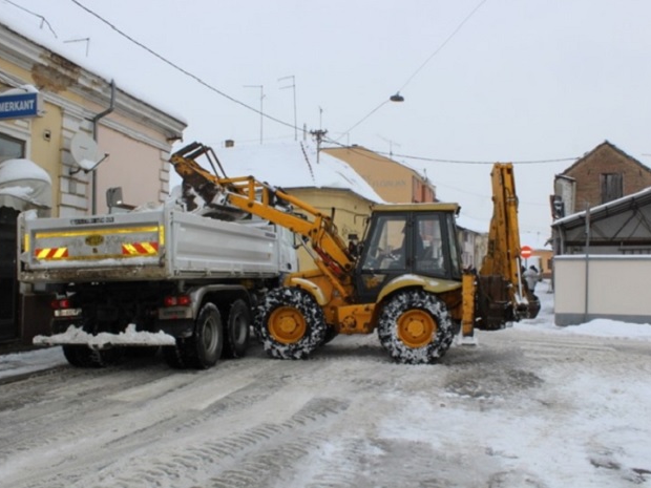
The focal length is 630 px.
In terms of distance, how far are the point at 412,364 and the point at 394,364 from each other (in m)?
0.26

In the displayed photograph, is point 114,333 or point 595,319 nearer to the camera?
point 114,333

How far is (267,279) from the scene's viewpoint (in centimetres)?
1182

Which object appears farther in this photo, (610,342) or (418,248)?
(610,342)

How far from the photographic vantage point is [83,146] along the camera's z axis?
12166 mm

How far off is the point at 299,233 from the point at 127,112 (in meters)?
6.48

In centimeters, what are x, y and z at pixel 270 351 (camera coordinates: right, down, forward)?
(-85, 165, 970)

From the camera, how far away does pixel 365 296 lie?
32.0 ft

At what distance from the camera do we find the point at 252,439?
208 inches

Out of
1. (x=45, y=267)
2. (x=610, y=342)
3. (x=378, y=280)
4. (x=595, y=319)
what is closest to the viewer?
(x=45, y=267)

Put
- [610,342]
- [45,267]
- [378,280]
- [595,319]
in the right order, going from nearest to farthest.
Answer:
[45,267]
[378,280]
[610,342]
[595,319]

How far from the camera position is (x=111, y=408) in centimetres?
647

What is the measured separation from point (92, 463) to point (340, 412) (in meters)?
2.42

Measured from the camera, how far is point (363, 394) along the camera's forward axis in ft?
23.3

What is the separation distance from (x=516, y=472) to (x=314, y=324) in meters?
5.29

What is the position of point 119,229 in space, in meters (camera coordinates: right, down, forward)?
(-2.60, -0.19, 8.00)

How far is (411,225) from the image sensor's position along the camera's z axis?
9675mm

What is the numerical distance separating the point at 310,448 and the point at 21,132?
8.85m

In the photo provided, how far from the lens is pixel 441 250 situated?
9581 mm

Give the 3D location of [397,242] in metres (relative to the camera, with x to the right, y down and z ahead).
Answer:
(1.11, -0.02, 9.73)

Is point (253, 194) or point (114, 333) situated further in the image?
point (253, 194)

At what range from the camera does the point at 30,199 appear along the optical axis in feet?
34.3

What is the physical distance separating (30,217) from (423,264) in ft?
18.4
